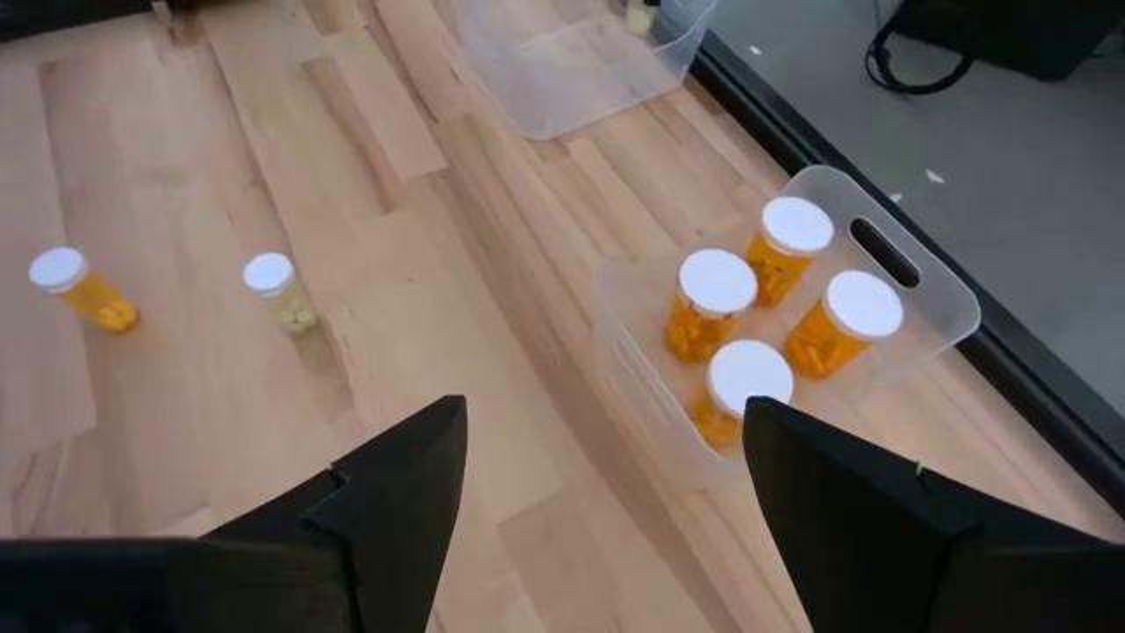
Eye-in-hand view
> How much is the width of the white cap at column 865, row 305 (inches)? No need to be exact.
Best guess: 2 inches.
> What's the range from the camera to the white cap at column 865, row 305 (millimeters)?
333 millimeters from the camera.
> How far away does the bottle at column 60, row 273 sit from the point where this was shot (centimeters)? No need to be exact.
Its depth is about 32 centimeters.
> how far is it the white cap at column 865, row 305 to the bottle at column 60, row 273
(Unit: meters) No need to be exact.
About 0.46 meters, straight-line.
